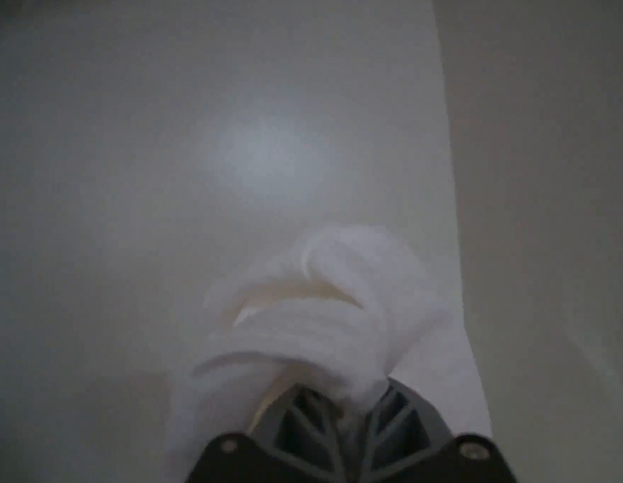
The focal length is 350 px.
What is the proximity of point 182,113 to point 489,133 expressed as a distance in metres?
0.424

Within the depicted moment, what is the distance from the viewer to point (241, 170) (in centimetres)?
50.7

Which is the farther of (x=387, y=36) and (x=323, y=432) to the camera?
(x=387, y=36)

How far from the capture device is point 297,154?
1.695ft

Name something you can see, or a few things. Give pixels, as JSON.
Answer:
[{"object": "white garment", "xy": [326, 317]}]

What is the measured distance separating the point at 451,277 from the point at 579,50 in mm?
356

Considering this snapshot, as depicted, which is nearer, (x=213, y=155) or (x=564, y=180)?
(x=564, y=180)

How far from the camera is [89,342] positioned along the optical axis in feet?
1.569

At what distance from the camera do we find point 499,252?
44.2cm

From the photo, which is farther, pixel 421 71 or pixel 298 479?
pixel 421 71

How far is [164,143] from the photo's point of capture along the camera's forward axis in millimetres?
497

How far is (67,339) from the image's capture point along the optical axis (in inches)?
18.68

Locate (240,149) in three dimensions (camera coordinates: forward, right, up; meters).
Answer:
(0.508, -0.102, 0.132)

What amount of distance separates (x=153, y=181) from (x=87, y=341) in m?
0.244

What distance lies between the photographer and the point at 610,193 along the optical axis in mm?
269

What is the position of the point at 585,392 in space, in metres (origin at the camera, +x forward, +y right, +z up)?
(0.297, 0.288, -0.157)

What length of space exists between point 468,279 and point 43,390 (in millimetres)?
675

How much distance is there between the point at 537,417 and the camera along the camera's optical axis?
36.9cm
